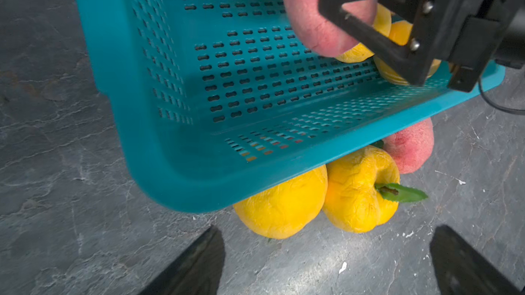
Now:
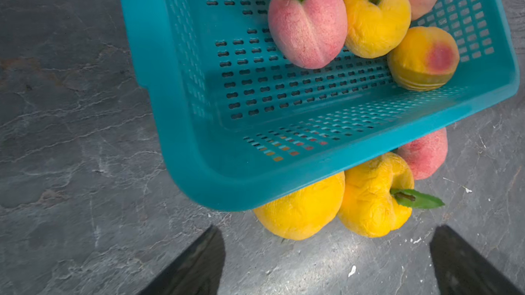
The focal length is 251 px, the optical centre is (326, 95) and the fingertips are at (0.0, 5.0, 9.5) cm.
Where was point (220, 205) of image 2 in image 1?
[189, 207]
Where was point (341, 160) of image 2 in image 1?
[313, 157]
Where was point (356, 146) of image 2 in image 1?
[332, 142]
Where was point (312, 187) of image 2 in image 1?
[290, 185]
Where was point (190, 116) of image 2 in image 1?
[156, 122]
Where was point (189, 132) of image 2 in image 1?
[153, 137]
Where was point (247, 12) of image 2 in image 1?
[227, 15]
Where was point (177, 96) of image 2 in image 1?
[139, 102]
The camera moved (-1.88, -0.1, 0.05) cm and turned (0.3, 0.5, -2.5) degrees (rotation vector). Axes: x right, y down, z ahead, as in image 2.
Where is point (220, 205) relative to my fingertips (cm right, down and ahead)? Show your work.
Same point in image 1: (189, 207)
Lens distortion: small
Corrected for the turn = (189, 207) rotated by (-0.3, -0.5, 2.5) degrees = (181, 203)
Shift in x = 181 - 220 = -39 px
Pixels from centre = 181 - 326 = -145 px
Depth = (focal length × move right - pixels from centre × move ahead) / shift = (251 × (-1.88) - (-145) × 0.05) / (-39) = (-471.88 - (-7.25)) / (-39) = -464.63 / (-39) = 11.9 cm
Right of the camera ≈ -5.0 cm
Down from the camera ≈ 4.9 cm
From the fingertips = (right, down, depth) - fingertips = (-5.0, 4.9, 11.9) - (0.0, 5.0, 9.5) = (-5.0, -0.1, 2.4) cm
Between the fingers? no
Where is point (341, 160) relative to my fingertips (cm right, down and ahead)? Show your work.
Same point in image 1: (313, 157)
Lens distortion: small
Corrected for the turn = (313, 157) rotated by (-0.3, -0.5, 2.5) degrees = (308, 158)
Shift in x = 308 - 341 = -33 px
Pixels from centre = 308 - 326 = -18 px
Depth = (focal length × move right - pixels from centre × move ahead) / shift = (251 × (-1.88) - (-18) × 0.05) / (-33) = (-471.88 - (-0.9)) / (-33) = -470.98 / (-33) = 14.3 cm
Right of the camera ≈ 0.8 cm
Down from the camera ≈ 3.5 cm
From the fingertips = (right, down, depth) - fingertips = (0.8, 3.5, 14.3) - (0.0, 5.0, 9.5) = (0.8, -1.5, 4.8) cm
Between the fingers? no
